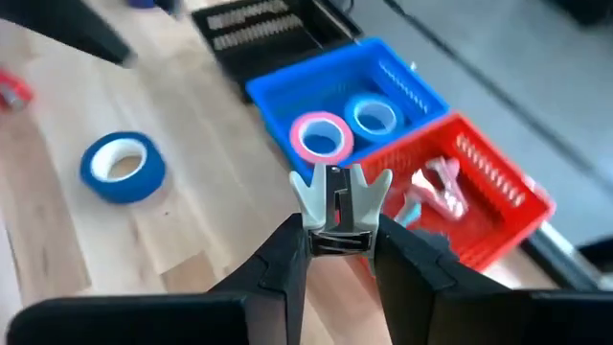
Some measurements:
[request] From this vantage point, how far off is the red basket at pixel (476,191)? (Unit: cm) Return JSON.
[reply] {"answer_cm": 28.6}
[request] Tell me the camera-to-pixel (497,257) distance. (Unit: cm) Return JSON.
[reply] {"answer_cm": 21.3}
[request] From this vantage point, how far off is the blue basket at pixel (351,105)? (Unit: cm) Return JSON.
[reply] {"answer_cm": 31.2}
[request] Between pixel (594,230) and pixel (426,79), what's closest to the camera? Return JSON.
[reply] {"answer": "pixel (594,230)"}
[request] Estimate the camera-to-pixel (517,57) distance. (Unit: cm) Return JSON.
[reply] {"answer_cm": 177.3}
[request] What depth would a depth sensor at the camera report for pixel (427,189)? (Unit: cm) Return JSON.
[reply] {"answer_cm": 27.6}
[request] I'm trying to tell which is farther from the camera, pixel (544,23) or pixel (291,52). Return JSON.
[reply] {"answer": "pixel (544,23)"}
